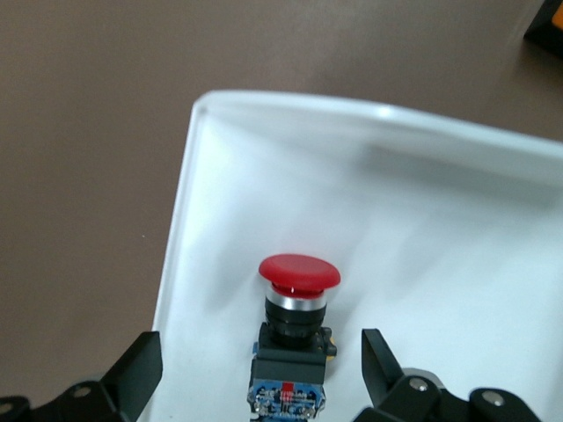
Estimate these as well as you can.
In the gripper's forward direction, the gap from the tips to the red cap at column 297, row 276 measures 3 cm.
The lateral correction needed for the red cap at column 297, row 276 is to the right.
